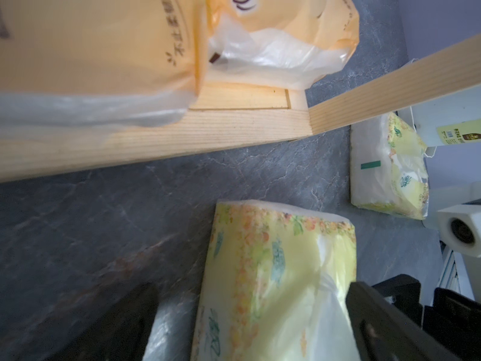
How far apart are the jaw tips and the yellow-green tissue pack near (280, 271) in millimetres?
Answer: 18
